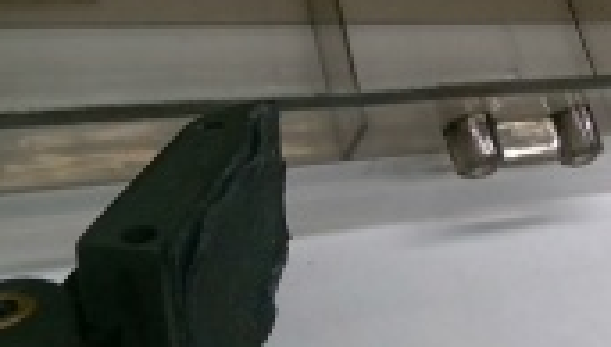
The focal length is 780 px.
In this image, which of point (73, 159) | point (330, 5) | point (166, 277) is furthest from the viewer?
point (330, 5)

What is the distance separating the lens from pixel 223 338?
0.083 metres

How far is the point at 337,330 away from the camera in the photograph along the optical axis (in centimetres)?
15.5

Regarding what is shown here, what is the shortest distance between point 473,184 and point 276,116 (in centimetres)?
8.4

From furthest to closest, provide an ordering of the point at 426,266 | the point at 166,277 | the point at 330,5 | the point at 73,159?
the point at 330,5
the point at 426,266
the point at 73,159
the point at 166,277

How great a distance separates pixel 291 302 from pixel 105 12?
7.2 cm

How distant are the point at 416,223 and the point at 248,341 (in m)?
0.083

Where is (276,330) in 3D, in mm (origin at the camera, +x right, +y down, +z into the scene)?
(-5, 30, 153)

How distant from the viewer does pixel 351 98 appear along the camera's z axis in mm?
143

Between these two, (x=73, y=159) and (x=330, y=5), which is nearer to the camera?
(x=73, y=159)

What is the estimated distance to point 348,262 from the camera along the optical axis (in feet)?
0.528

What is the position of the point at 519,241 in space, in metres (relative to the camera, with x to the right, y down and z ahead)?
(0.048, 0.015, 0.170)

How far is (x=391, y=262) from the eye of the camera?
16.3 cm

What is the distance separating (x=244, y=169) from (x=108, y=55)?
3.57 inches

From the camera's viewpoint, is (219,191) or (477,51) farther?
(477,51)

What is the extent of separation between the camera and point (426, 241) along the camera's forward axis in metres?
0.166

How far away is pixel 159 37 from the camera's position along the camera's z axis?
173 mm

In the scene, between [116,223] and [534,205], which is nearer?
[116,223]

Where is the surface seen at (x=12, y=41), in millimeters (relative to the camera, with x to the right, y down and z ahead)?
(-56, -26, 166)

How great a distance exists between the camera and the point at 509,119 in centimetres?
15.9

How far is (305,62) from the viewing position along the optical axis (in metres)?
0.178
